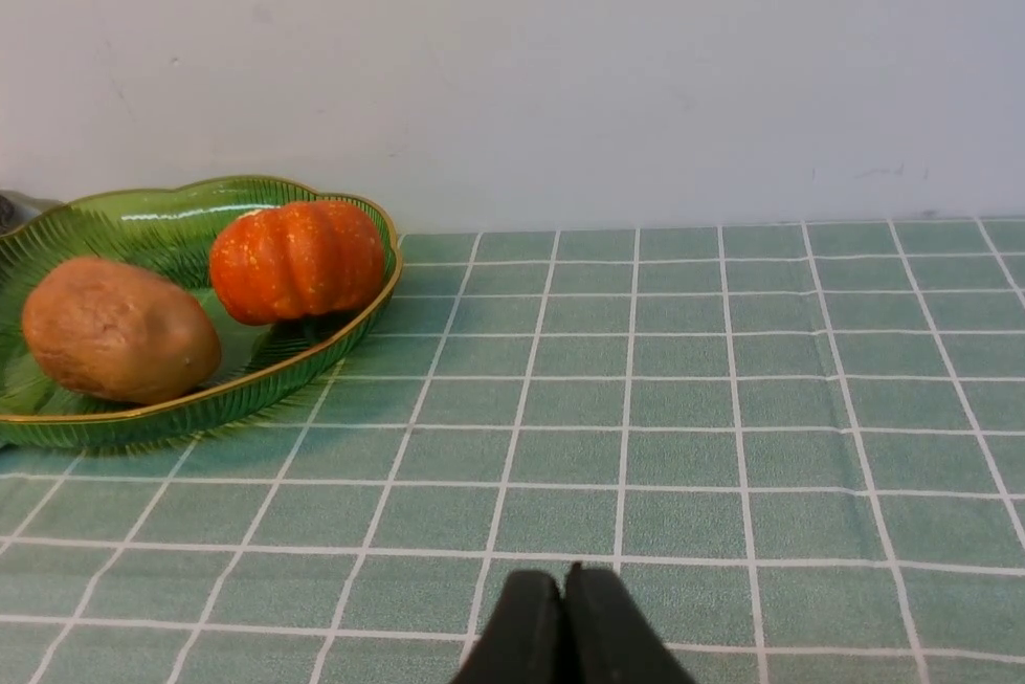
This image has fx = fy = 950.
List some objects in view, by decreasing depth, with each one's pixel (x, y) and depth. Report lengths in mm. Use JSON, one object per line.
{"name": "orange pumpkin", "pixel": [297, 260], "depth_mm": 442}
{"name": "brown potato", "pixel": [115, 331], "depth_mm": 405}

